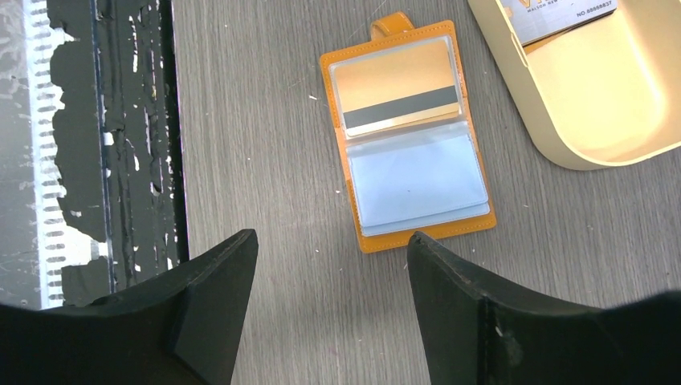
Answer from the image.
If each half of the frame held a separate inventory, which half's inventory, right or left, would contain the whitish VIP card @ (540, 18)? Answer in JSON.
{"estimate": "right"}
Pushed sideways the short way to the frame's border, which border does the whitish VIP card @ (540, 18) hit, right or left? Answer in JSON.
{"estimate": "right"}
